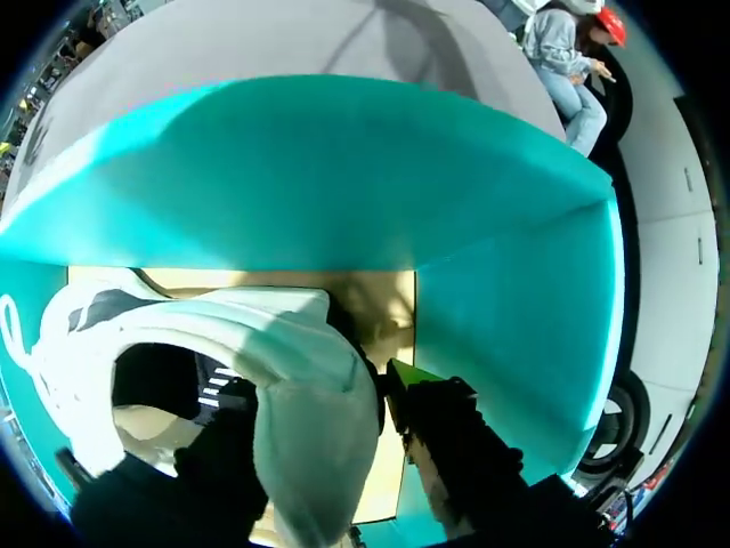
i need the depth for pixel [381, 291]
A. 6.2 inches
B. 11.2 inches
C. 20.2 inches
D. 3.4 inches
A.
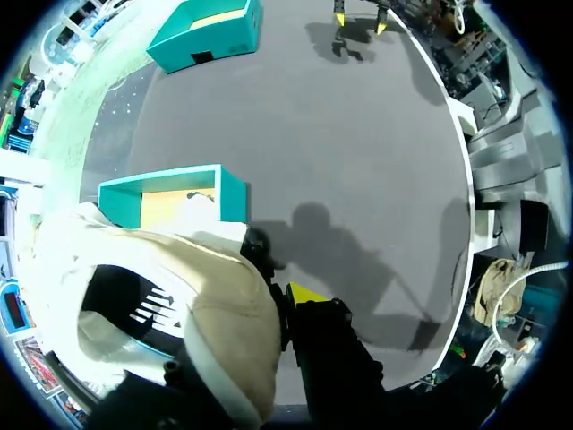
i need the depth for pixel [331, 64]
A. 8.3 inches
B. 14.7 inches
B.
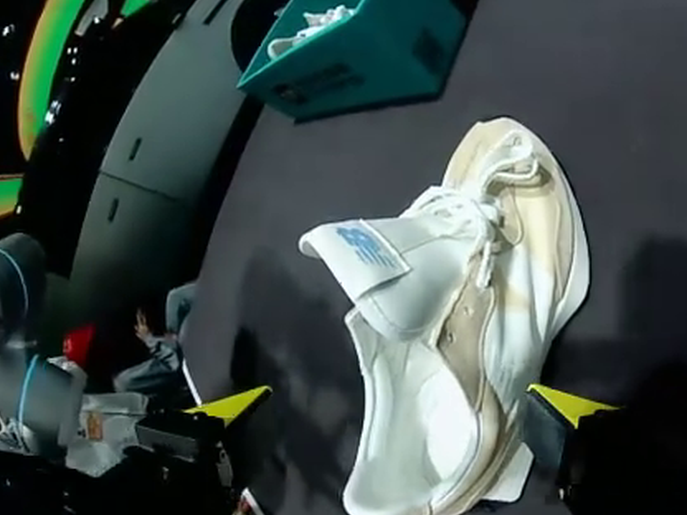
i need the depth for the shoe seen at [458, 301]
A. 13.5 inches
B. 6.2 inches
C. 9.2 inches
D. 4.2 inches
B.
